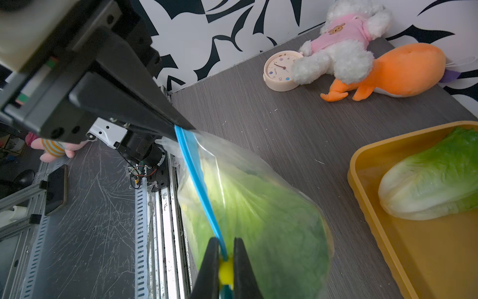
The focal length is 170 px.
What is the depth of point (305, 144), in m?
0.436
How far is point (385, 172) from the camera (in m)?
0.353
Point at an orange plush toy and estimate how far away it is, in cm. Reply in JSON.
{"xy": [409, 69], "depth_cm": 34.7}
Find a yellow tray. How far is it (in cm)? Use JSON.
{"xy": [429, 249], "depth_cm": 29.4}
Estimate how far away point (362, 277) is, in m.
0.309
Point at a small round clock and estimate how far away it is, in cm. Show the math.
Position in the image: (277, 67)
Opposite edges: (279, 91), (284, 51)
Size in the image = sqrt((284 - 279)^2 + (91 - 51)^2) = 40 px
Real size: about 13.3 cm
Depth = focal length * real size / size in the image = 170 * 13.3 / 40 = 56.5 cm
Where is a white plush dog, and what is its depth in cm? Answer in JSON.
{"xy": [359, 20], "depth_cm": 42.7}
